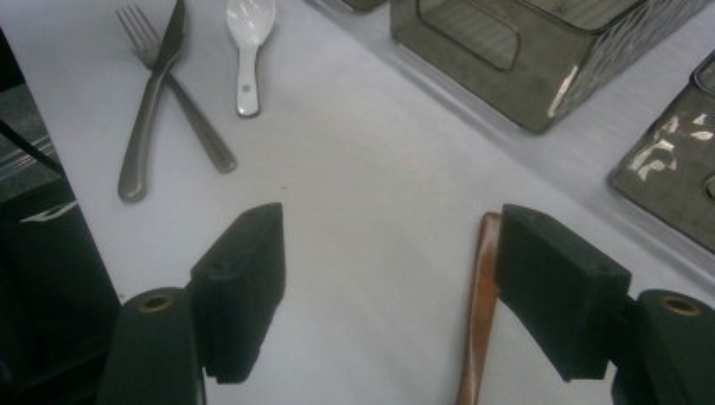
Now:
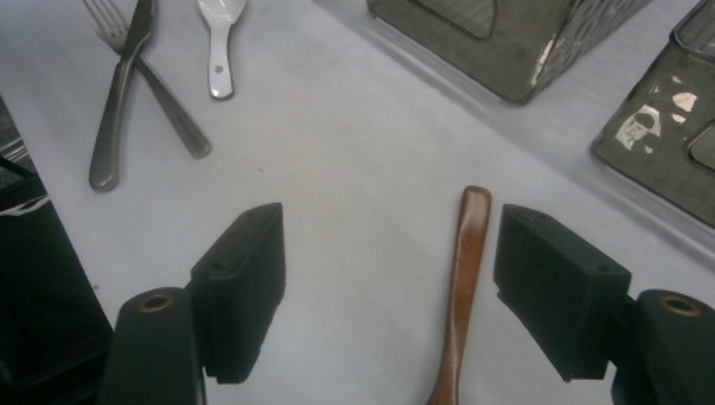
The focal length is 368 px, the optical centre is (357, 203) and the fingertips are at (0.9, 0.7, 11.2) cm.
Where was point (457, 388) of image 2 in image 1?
out of view
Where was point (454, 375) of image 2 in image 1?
[472, 400]
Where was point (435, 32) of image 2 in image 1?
[457, 61]
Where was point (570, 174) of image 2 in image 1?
[587, 204]
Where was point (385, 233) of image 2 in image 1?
[404, 255]
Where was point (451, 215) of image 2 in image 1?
[469, 240]
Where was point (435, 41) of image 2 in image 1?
[456, 69]
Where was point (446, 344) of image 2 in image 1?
[464, 368]
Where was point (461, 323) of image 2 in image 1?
[479, 348]
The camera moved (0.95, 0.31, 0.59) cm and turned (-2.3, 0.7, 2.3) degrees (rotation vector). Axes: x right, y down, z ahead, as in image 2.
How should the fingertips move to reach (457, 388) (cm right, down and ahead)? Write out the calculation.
In image 1: out of view, so can't triangulate
Depth ≈ 15.8 cm
Right of the camera ≈ 4.4 cm
Down from the camera ≈ 8.1 cm
From the fingertips = (right, down, depth) − fingertips = (4.4, 8.1, 15.8) − (0.9, 0.7, 11.2) = (3.5, 7.4, 4.6) cm
Between the fingers? no
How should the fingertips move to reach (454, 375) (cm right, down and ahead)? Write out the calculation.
In image 1: (472, 400)
Lens distortion: small
Without the rotation = (472, 400) rotated by (2.3, -0.7, -2.3) degrees = (472, 376)
Shift in x = 472 − 454 = 18 px
Pixels from centre = 472 − 357 = 115 px
Depth = (focal length × move right − pixels from centre × move ahead) / shift = (368 × 0.95 − 115 × 0.59) / 18 = (349.6 − 67.85) / 18 = 281.75 / 18 = 15.7 cm
Right of the camera = (x − centre x) × depth / focal length = (454 − 357) × 15.7 / 368 = 4.1 cm
Down from the camera = (y − centre y) × depth / focal length = (375 − 203) × 15.7 / 368 = 7.3 cm
From the fingertips = (right, down, depth) − fingertips = (4.1, 7.3, 15.7) − (0.9, 0.7, 11.2) = (3.2, 6.6, 4.5) cm
Between the fingers? no
